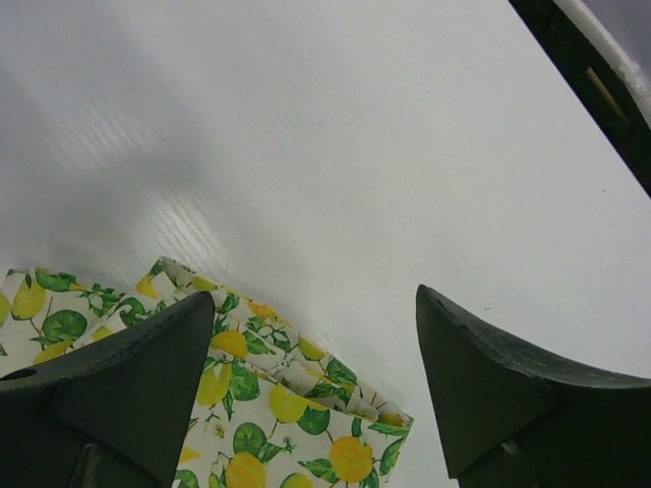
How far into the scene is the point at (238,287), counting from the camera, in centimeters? Approx. 25.2 cm.
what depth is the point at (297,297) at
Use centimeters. Approx. 26.0 cm.
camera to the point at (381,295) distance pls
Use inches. Approx. 10.8 in.
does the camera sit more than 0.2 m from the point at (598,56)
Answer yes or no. Yes.
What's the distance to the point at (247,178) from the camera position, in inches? Approx. 10.3 in.
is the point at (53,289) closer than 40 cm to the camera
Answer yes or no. Yes.
